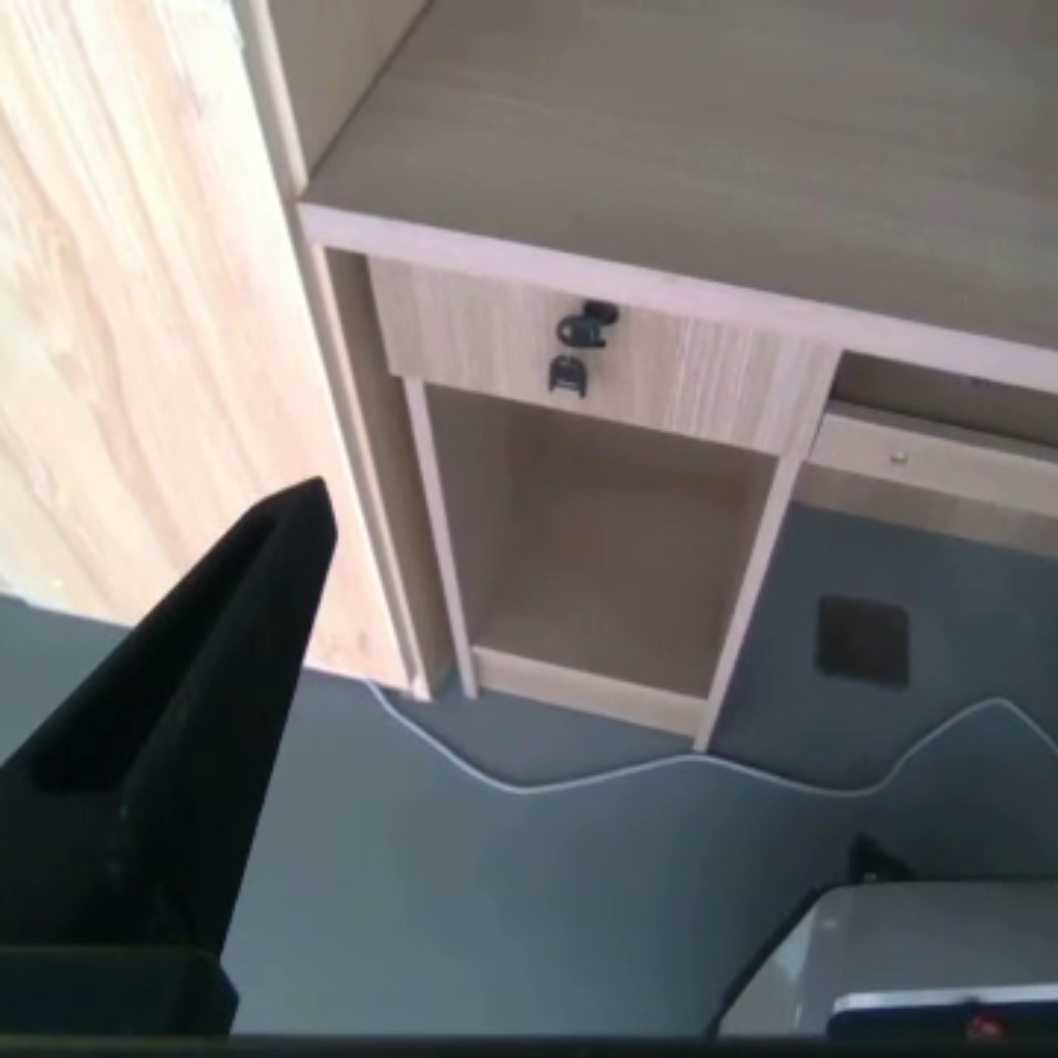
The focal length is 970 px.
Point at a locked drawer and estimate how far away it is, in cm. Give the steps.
Pixel: (559, 351)
Opposite edges: (381, 314), (819, 403)
Size in the image = sqrt((819 - 381)^2 + (403 - 314)^2) = 447 px
True size ≈ 27.4 cm
Distance from the camera = focal length * true size / size in the image = 970 * 27.4 / 447 = 59.5 cm
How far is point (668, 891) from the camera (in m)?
1.005
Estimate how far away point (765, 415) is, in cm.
60.5
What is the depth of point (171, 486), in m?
0.782
